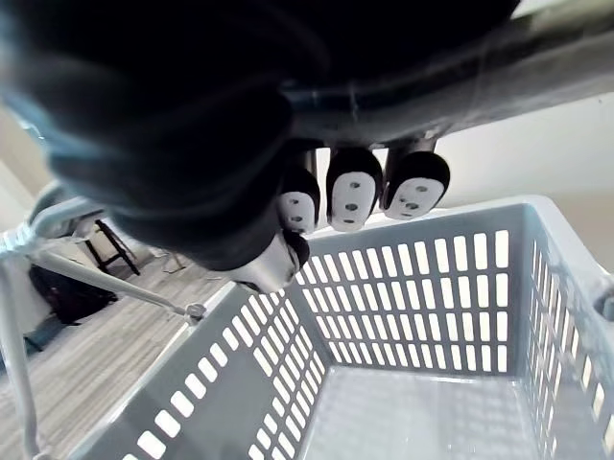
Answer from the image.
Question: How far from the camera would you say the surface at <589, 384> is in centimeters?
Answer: 13.6 centimetres

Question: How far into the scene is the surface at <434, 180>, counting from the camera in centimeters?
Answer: 9.1 centimetres

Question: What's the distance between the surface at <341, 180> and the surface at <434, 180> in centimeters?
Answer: 3.0 centimetres

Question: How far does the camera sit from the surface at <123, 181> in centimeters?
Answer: 6.0 centimetres

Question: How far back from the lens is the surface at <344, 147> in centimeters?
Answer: 7.8 centimetres

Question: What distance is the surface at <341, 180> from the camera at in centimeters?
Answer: 8.8 centimetres

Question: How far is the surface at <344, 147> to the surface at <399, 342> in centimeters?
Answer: 30.7 centimetres

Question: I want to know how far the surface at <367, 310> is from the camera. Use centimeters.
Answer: 32.8 centimetres

